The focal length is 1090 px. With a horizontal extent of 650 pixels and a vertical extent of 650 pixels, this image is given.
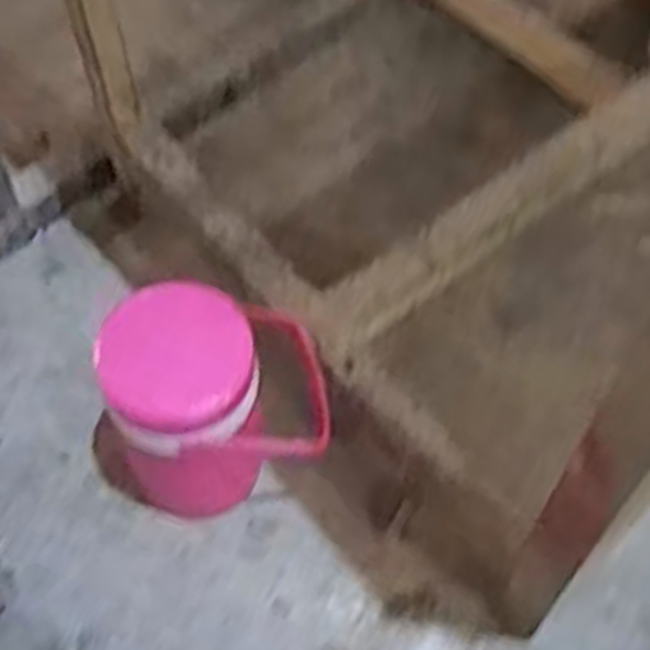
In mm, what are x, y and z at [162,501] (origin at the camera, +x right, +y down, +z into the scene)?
(-132, 144, 878)

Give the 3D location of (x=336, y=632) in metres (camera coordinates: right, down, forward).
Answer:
(0.009, 0.239, 0.836)

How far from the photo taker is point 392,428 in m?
0.805

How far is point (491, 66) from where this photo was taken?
3.730ft

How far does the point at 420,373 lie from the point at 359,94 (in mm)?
316

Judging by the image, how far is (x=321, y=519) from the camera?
89.0 centimetres

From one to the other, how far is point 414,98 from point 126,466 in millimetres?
483

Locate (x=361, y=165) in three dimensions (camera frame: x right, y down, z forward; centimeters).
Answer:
(3.6, -15.5, 106.3)

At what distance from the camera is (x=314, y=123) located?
1084 mm

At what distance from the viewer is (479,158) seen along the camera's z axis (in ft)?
3.553

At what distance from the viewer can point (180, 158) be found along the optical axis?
3.003 ft

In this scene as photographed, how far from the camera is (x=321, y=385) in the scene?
31.32 inches

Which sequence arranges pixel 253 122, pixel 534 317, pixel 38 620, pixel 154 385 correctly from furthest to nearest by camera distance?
pixel 253 122 > pixel 534 317 > pixel 38 620 > pixel 154 385

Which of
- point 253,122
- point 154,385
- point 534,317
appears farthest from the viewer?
point 253,122

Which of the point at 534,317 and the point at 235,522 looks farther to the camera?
the point at 534,317

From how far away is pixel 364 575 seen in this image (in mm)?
864

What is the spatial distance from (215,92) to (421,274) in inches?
12.89

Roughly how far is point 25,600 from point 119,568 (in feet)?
0.256

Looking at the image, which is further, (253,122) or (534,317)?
(253,122)

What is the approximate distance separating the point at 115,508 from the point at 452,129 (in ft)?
1.656

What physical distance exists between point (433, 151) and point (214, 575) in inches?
18.73

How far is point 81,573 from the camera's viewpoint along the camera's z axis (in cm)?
86.7
